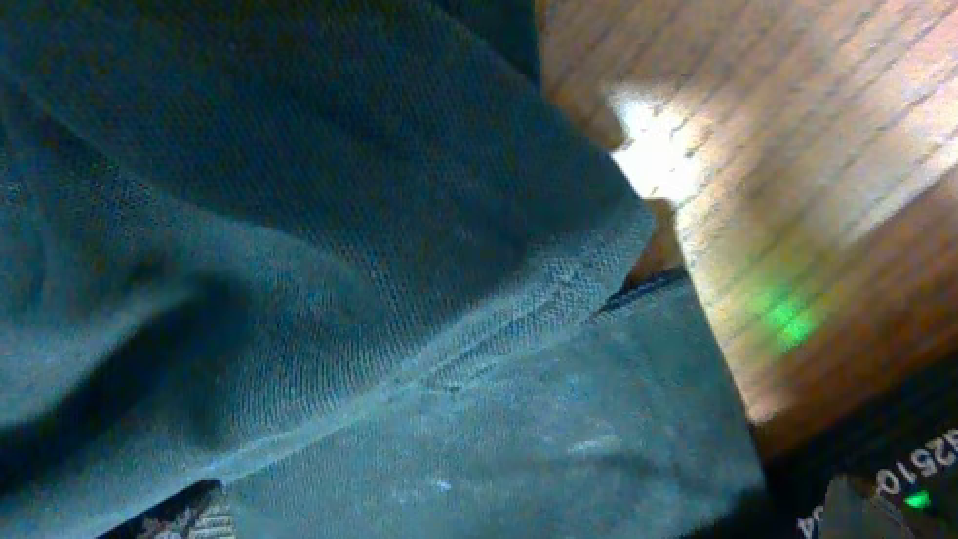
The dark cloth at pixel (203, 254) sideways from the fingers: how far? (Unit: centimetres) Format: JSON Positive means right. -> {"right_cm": -5.1}
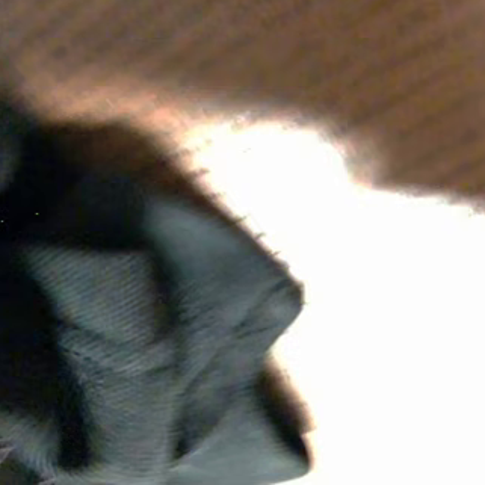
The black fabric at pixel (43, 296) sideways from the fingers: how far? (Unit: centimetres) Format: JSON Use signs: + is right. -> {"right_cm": -4.5}
